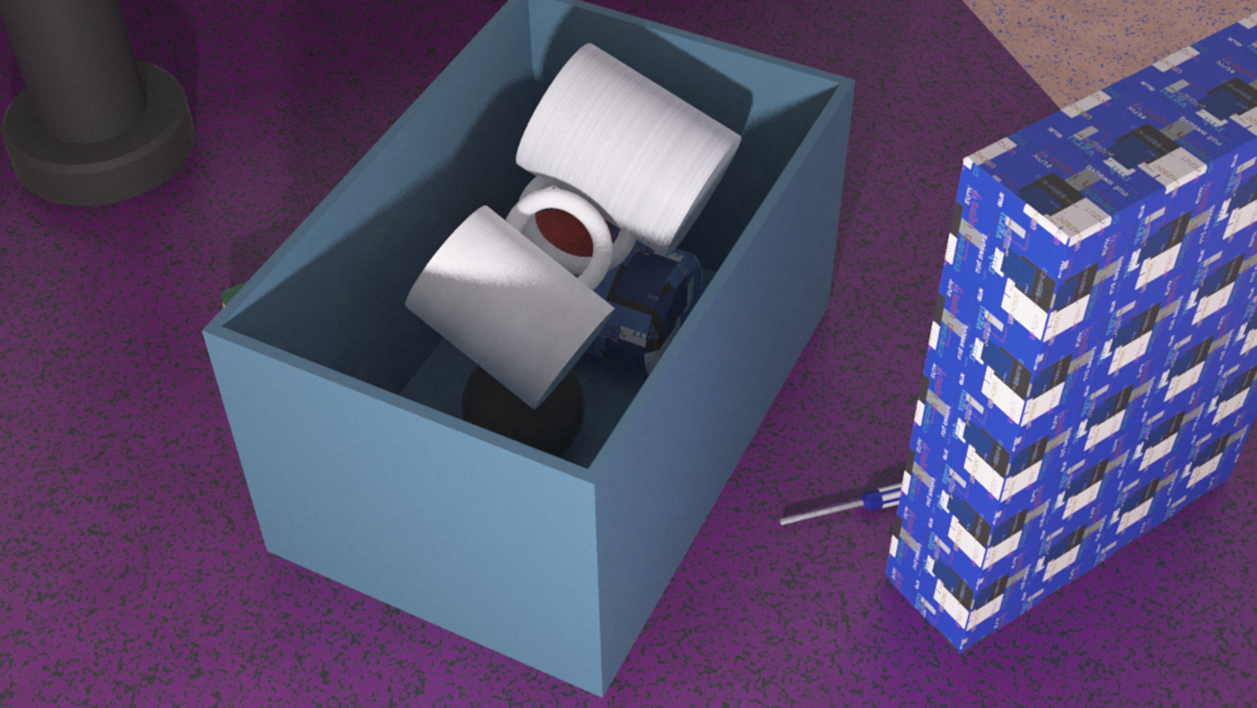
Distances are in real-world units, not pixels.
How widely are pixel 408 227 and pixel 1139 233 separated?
15.69 inches

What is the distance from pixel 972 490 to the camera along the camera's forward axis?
2.395 feet

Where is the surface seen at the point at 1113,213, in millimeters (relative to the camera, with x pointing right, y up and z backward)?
(183, 53, -607)

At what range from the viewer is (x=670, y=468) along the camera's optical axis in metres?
0.768

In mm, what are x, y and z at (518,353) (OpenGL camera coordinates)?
(-54, 0, -790)

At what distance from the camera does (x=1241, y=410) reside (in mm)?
823

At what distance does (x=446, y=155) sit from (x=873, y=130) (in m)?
0.337

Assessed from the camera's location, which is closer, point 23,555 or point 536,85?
point 23,555

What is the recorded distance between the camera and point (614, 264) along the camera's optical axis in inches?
33.49

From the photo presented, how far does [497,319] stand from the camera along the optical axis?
2.587 feet

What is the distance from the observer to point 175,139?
1044 mm

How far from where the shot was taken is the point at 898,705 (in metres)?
0.788

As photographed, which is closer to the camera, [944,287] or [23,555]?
[944,287]

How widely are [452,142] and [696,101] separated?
5.46 inches

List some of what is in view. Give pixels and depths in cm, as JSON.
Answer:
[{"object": "box", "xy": [1085, 339], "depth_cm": 66.0}]

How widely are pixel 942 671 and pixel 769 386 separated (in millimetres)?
188

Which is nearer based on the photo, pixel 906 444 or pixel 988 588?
pixel 988 588

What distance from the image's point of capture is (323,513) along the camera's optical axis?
79.6cm
